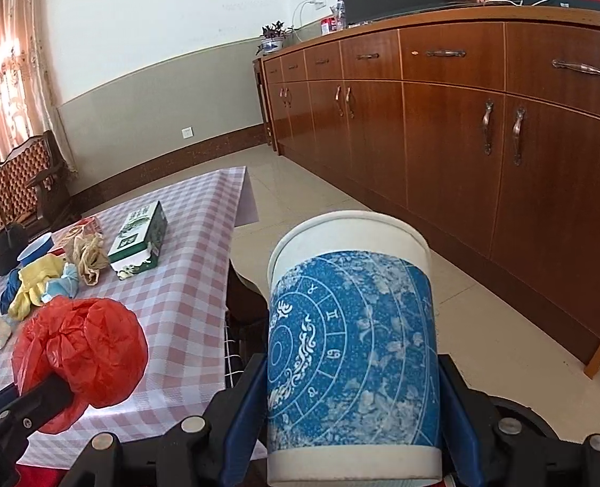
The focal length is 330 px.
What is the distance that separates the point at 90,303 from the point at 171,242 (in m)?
0.271

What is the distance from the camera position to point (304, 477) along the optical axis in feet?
0.210

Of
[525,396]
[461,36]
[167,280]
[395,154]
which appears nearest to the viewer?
[167,280]

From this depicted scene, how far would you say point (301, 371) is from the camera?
0.274 ft

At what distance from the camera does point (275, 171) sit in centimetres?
210.3

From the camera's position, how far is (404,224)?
4.53 inches

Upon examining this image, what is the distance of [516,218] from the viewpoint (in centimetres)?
65.3

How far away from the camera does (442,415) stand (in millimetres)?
82

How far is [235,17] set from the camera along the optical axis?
89.18 inches

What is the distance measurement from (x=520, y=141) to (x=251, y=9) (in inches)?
103.87

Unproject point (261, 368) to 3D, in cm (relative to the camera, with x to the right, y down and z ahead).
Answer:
(-1.4, 4.1, 10.3)

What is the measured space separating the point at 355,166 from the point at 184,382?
1275 millimetres

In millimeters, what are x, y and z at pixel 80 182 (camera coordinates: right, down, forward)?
(-1967, -578, 2396)

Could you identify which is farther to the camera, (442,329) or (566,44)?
(442,329)

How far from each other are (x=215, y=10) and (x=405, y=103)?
226.5cm

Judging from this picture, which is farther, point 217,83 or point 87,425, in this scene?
point 217,83

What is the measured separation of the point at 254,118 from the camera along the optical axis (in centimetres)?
274.4

